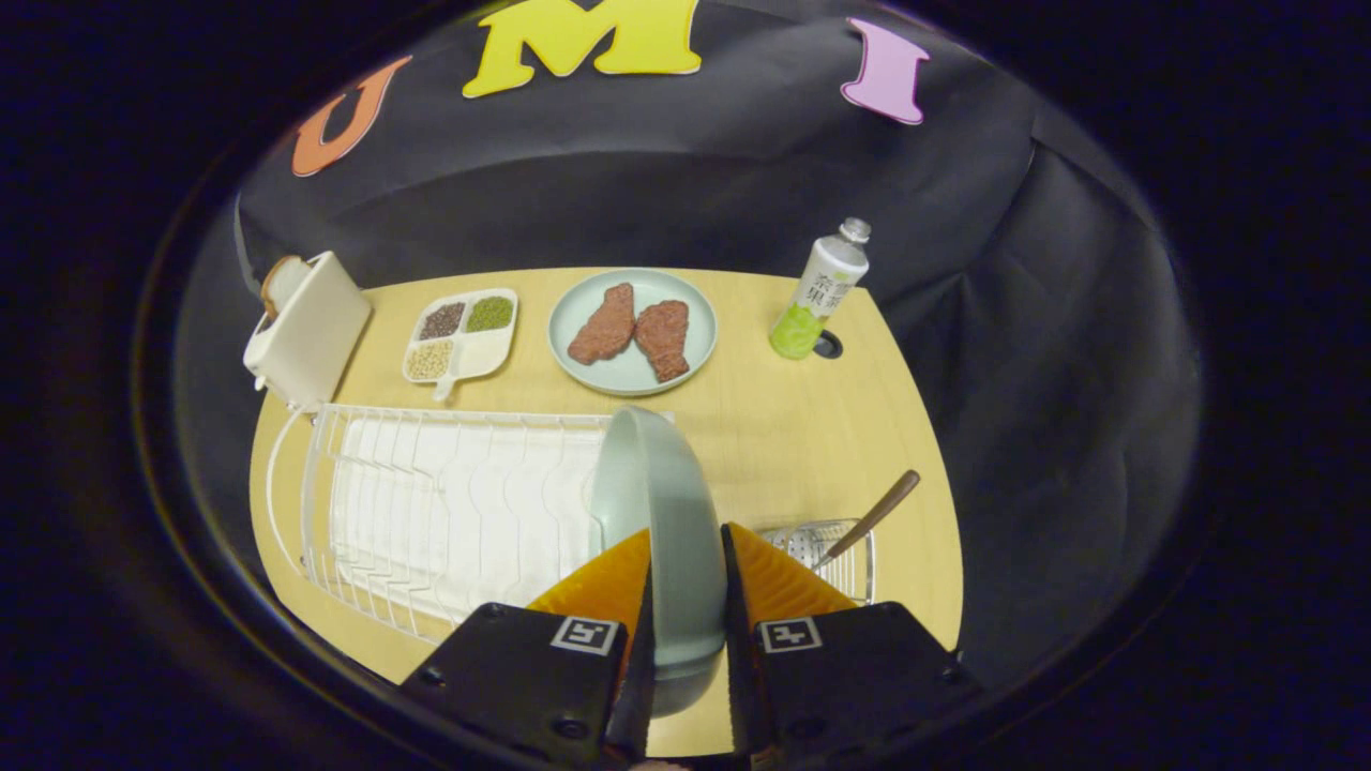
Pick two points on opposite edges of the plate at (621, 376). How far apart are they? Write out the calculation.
Physical span ~ 21.1 cm
Edges: (548, 332), (716, 332)
Span in pixels = 716 - 548 = 168 px
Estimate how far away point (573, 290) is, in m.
0.429
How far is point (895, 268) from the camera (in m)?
0.644
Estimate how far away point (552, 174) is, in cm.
40.6
